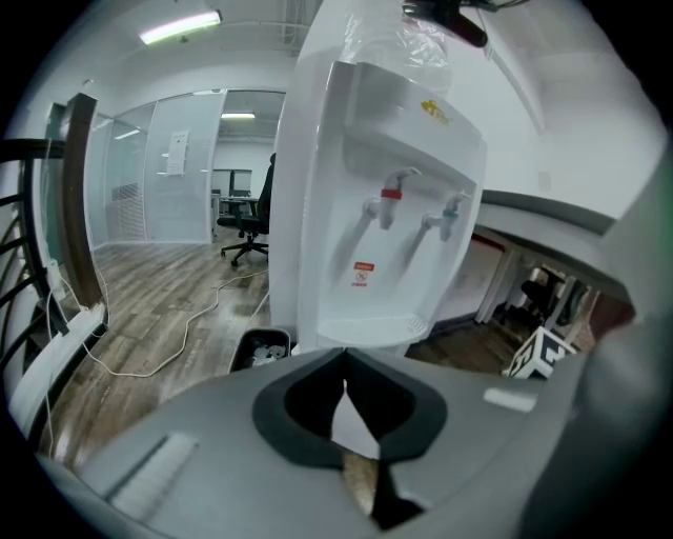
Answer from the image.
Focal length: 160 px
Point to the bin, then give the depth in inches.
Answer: x=258, y=348, 19.5 in
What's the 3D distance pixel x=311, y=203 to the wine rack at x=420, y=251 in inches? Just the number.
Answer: Wine rack not found
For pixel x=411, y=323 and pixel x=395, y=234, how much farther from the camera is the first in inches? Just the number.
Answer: 2.3
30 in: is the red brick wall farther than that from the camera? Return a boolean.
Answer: No red brick wall in view
